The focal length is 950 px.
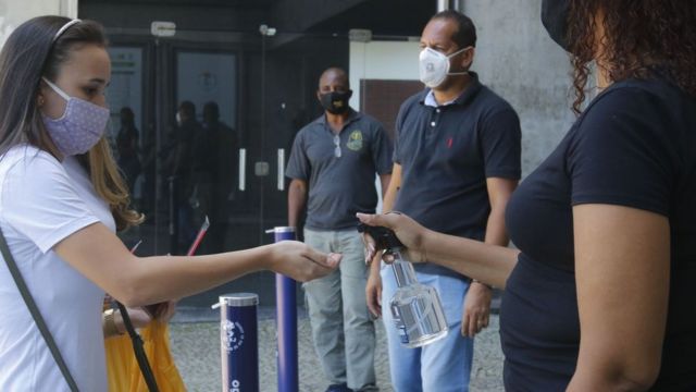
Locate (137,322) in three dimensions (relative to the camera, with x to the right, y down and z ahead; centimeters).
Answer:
(-62, 37, 281)

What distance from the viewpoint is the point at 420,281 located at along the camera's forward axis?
13.4 feet

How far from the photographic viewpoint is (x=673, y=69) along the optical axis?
1719 millimetres

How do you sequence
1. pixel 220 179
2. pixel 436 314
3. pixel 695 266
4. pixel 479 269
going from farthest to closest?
pixel 220 179
pixel 436 314
pixel 479 269
pixel 695 266

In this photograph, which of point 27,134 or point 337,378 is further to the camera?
point 337,378

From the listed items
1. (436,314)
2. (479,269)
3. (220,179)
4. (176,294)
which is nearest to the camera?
(176,294)

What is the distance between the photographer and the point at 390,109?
350 inches

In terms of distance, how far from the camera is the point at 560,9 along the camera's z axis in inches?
75.4

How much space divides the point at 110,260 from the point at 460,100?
2394 millimetres

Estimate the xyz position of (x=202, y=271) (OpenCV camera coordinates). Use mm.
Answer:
(-344, 179, 2260)

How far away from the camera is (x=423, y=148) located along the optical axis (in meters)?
4.27

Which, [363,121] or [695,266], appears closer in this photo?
[695,266]

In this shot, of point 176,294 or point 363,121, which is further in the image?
point 363,121

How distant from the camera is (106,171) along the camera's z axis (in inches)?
105

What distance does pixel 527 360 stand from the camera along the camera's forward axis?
6.37 feet

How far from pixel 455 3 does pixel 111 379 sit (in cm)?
662

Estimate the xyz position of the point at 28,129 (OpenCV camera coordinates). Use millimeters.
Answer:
(-771, -161, 2305)

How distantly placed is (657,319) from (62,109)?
4.93 feet

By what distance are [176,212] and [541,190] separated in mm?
7235

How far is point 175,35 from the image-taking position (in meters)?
8.59

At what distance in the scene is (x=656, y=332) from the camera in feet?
5.36

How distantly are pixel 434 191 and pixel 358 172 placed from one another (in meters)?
2.37

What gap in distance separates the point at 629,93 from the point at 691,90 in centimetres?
12
